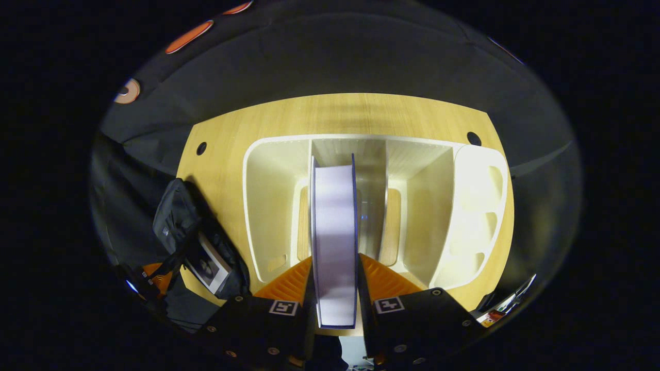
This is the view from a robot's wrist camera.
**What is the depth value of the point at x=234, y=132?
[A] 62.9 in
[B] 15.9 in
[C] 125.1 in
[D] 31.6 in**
B

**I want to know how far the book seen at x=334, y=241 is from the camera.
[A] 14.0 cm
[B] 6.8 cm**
A

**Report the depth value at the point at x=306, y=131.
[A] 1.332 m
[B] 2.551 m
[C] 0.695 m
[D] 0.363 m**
D

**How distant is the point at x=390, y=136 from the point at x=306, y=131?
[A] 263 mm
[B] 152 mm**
A

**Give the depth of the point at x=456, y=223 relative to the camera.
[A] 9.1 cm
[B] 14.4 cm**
B

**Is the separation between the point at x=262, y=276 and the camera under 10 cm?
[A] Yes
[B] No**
B

